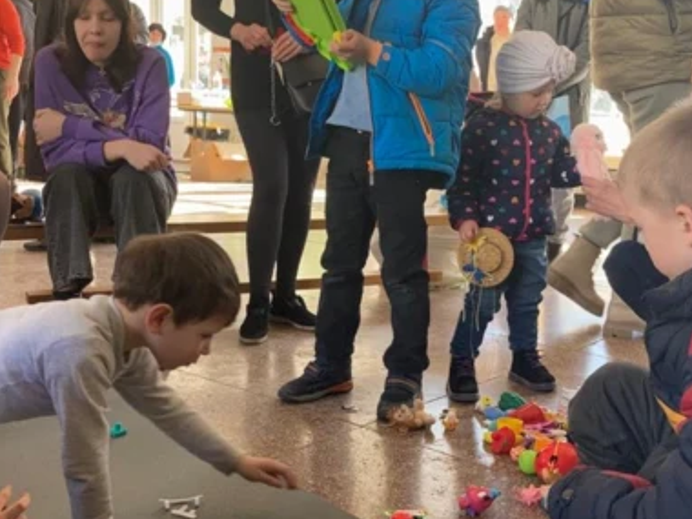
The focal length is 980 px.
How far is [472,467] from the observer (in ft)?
7.19

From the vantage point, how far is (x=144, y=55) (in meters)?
3.06

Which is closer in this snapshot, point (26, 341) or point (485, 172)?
point (26, 341)

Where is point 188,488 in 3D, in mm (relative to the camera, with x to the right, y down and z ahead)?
(-319, 466, 1979)

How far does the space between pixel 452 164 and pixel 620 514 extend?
1.36 metres

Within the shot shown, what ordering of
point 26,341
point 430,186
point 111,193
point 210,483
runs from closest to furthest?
1. point 26,341
2. point 210,483
3. point 430,186
4. point 111,193

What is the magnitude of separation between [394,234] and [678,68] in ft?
4.26

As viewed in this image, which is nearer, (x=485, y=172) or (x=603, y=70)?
(x=485, y=172)

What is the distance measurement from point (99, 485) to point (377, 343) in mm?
1839

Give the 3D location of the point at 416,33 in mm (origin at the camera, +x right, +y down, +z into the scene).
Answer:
(176, -565, 2451)

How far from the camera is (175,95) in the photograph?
11.9 metres

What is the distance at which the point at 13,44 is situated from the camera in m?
6.16

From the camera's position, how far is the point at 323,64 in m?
2.83

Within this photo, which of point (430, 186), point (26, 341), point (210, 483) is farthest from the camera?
point (430, 186)

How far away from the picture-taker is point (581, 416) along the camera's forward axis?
1.64 m

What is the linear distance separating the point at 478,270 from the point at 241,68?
39.8 inches

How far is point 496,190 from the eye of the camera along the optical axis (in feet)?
9.10

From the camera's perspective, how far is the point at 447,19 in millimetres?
2420

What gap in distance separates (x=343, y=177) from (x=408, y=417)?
0.65m

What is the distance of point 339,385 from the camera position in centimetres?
270

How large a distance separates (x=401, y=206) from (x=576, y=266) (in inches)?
54.3

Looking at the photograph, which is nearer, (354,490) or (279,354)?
(354,490)

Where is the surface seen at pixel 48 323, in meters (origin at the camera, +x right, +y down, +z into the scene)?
(-0.49, 0.11, 1.62)
